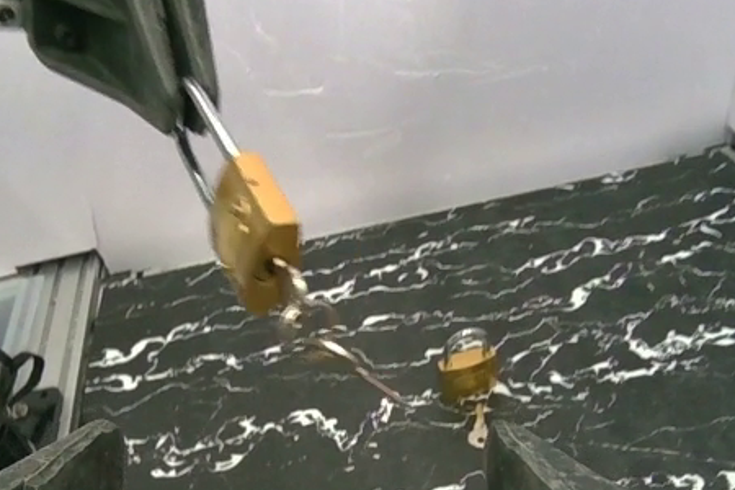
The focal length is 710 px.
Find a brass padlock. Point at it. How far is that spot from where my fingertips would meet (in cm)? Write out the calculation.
Where the fingertips would meet: pixel (301, 436), depth ≈ 14.9 cm
Brass padlock: pixel (466, 361), depth ≈ 56.5 cm
Ahead = object depth - fingertip depth = 56.5 - 14.9 = 41.6 cm
Right of the fingertips ≈ 10.9 cm
Down from the fingertips ≈ -1.0 cm
Distance = √(ahead² + right² + down²) = √(41.6² + 10.9² + (-1.0)²) = 43.0 cm
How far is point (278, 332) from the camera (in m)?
0.681
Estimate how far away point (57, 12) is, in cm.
22.3
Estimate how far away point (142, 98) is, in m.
0.202
